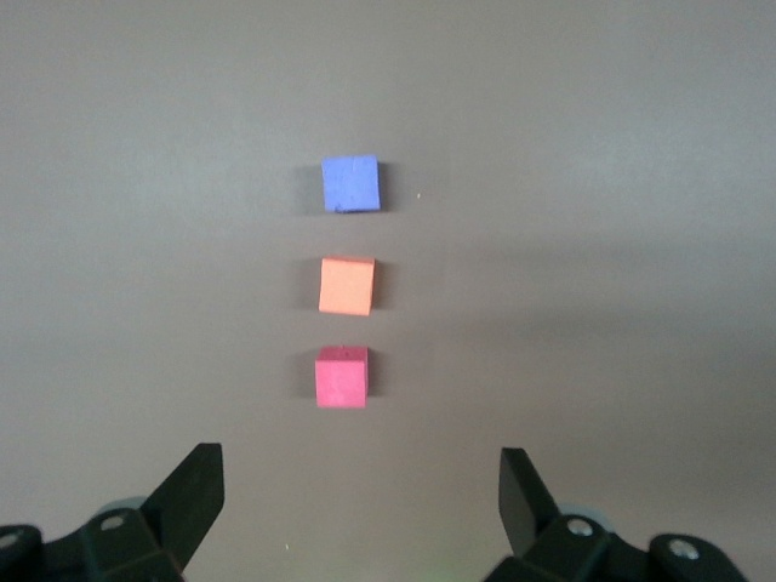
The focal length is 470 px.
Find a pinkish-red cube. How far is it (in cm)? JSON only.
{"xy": [342, 377], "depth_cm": 57.0}
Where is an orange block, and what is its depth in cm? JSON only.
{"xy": [348, 286], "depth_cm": 55.7}
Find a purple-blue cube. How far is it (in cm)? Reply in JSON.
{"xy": [352, 184], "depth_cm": 52.9}
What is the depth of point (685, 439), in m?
0.64
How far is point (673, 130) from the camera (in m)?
0.57
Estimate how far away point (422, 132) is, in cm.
57.2
